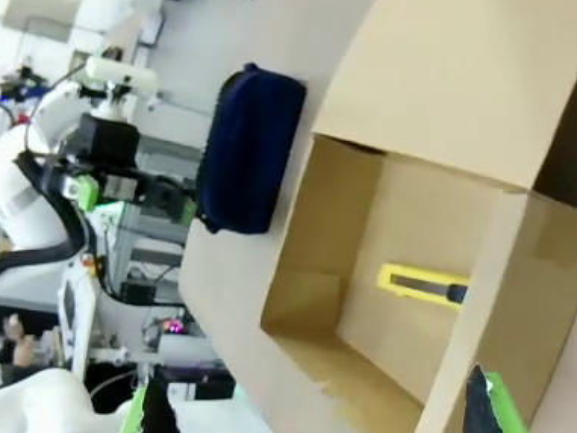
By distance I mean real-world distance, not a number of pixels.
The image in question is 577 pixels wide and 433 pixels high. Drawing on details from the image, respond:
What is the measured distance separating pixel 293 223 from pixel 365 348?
0.438ft

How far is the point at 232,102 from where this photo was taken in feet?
2.120

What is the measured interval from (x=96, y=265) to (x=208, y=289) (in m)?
1.584

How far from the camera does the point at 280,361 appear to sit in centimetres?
62.4

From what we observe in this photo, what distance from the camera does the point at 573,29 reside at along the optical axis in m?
0.266

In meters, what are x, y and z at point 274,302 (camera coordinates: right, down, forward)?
(-0.012, 0.076, 0.486)

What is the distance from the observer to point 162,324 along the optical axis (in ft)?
8.149

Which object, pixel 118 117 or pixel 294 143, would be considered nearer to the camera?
pixel 118 117

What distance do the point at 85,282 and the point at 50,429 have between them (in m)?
1.768

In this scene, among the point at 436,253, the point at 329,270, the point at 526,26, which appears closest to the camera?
the point at 526,26

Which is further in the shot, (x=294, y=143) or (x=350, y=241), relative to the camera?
(x=294, y=143)

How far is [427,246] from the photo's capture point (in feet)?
1.447

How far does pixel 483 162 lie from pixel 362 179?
0.689ft

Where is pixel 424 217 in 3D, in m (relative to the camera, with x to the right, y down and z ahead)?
(0.113, 0.000, 0.450)

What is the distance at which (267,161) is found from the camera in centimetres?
67.2

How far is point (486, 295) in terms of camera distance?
10.61 inches

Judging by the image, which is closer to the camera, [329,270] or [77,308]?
[329,270]

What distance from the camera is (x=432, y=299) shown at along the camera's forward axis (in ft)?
1.365

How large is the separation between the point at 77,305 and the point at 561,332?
2404 mm

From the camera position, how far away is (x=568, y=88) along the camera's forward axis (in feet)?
0.840

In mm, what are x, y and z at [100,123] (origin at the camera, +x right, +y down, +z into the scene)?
(-191, -95, 533)

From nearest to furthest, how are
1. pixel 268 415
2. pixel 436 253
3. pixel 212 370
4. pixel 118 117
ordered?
1. pixel 436 253
2. pixel 118 117
3. pixel 268 415
4. pixel 212 370

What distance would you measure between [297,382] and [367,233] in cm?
18.8
